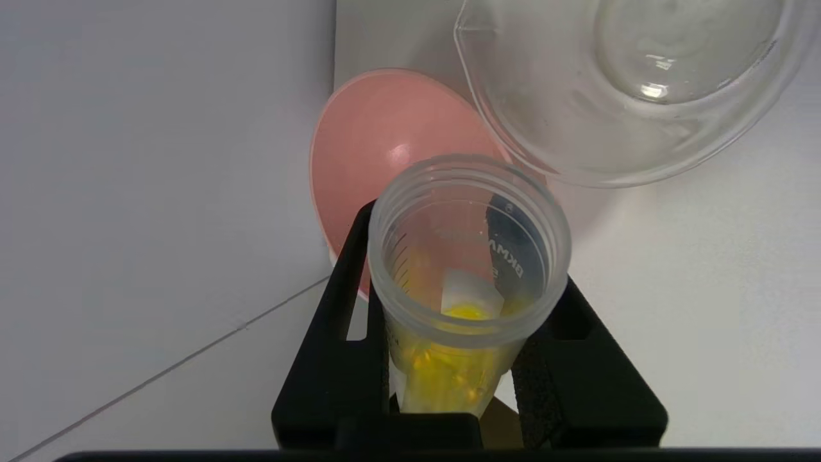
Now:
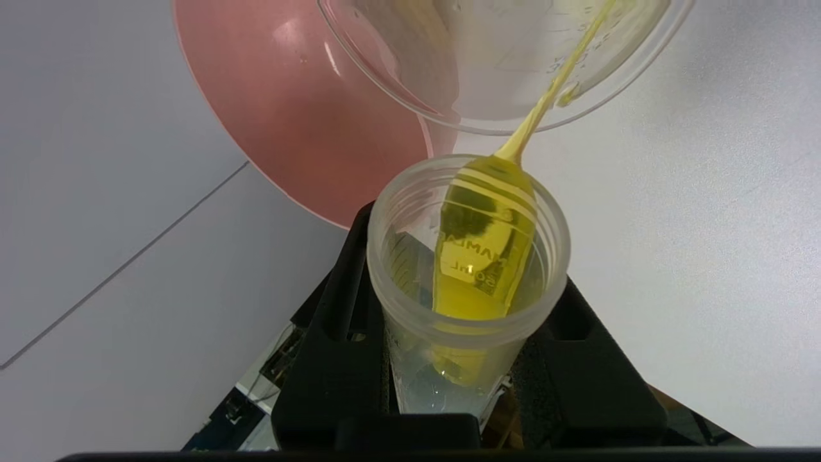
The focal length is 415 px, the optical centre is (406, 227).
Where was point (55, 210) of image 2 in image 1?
[152, 288]
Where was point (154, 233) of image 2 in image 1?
[219, 334]
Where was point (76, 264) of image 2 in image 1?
[145, 347]
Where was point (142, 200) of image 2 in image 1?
[221, 297]
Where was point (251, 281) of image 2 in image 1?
hidden
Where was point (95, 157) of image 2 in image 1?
[201, 247]
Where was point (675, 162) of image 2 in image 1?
[765, 287]
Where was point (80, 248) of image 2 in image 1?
[155, 331]
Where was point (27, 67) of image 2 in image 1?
[186, 164]
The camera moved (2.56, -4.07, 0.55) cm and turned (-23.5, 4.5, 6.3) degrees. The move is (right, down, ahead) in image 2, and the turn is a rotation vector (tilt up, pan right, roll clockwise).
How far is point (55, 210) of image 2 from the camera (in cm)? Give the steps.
Same point in image 1: (152, 288)
Lens distortion: small
Corrected for the turn = (152, 288) rotated by (23.5, -4.5, -6.3) degrees = (101, 146)
Shift in y = 146 - 210 = -64 px
Pixels from centre = 146 - 227 = -81 px
Depth = (focal length * move down - pixels from centre * move ahead) / shift = (415 * (-4.07) - (-81) * 0.55) / (-64) = (-1689.05 - (-44.55)) / (-64) = -1644.5 / (-64) = 25.7 cm
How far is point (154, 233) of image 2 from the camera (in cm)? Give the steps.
Same point in image 1: (219, 334)
Lens distortion: small
Corrected for the turn = (219, 334) rotated by (23.5, -4.5, -6.3) degrees = (188, 184)
Shift in y = 184 - 233 = -49 px
Pixels from centre = 184 - 227 = -43 px
Depth = (focal length * move down - pixels from centre * move ahead) / shift = (415 * (-4.07) - (-43) * 0.55) / (-49) = (-1689.05 - (-23.65)) / (-49) = -1665.4 / (-49) = 34.0 cm
